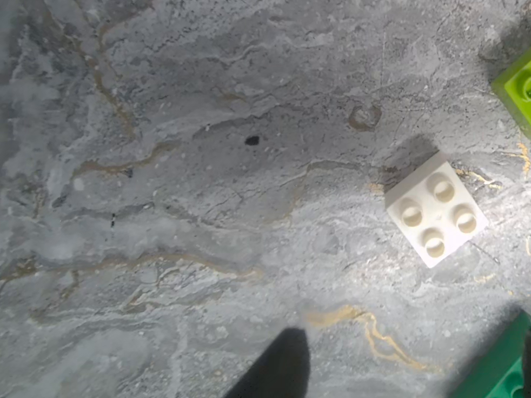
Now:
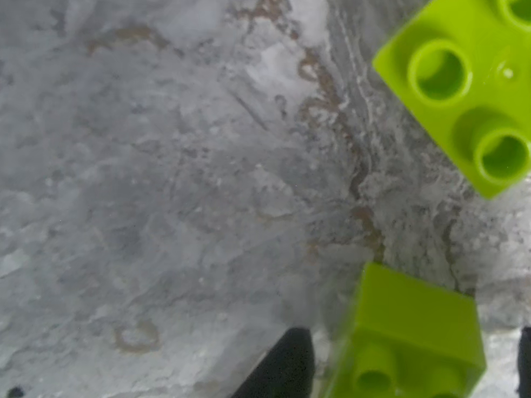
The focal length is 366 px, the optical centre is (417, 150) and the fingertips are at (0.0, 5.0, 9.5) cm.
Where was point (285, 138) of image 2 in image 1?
[511, 15]
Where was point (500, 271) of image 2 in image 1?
out of view
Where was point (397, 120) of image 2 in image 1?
out of view
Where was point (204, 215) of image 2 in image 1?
[450, 45]
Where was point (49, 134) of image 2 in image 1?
out of view
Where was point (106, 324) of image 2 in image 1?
[351, 101]
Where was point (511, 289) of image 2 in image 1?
out of view
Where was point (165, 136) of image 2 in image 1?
out of view
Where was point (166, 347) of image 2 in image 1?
[378, 130]
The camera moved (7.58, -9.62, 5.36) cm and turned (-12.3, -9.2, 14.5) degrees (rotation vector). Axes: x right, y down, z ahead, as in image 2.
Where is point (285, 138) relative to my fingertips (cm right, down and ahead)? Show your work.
Match in image 1: (511, 15)
Lens distortion: small
Without the rotation = (511, 15) rotated by (12.3, 9.2, -14.5) degrees = (537, -126)
Parallax in y = -126 - 138 = -264 px
Pixels from centre = -126 - 150 = -276 px
Depth = (focal length * move down - pixels from centre * move ahead) / parallax = (366 * (-9.62) - (-276) * 5.36) / (-264) = (-3520.92 - (-1479.36)) / (-264) = -2041.56 / (-264) = 7.7 cm
Right of the camera = (x - centre x) * depth / focal length = (285 - 417) * 7.7 / 366 = -2.8 cm
Down from the camera = (y - centre y) * depth / focal length = (138 - 150) * 7.7 / 366 = -0.3 cm
From the fingertips = (right, down, depth) - fingertips = (-2.8, -0.3, 7.7) - (0.0, 5.0, 9.5) = (-2.8, -5.3, -1.8) cm
Between the fingers? no
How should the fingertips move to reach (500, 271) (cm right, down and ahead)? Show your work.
Match in image 1: out of view, so can't triangulate
Estimated depth: about 9.6 cm
Right of the camera: about 2.2 cm
Down from the camera: about 3.0 cm
From the fingertips = (right, down, depth) - fingertips = (2.2, 3.0, 9.6) - (0.0, 5.0, 9.5) = (2.2, -2.0, 0.1) cm
Between the fingers? maybe
